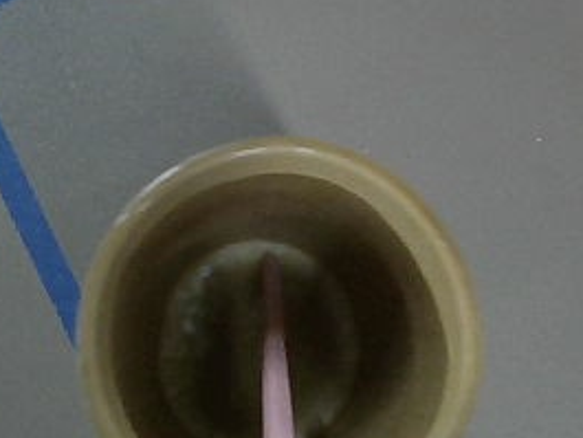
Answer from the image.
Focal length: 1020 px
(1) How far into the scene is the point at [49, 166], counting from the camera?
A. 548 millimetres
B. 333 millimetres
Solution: B
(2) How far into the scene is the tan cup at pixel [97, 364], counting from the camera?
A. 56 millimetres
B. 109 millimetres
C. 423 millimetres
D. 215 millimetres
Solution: D
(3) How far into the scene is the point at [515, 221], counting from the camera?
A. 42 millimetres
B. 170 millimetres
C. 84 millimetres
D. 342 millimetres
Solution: D
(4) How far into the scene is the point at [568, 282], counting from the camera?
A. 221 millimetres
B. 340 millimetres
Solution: B
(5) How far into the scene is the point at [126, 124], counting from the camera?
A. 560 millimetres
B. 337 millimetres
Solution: B
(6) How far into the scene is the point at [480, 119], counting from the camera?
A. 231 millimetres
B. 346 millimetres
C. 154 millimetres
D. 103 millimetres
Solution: B
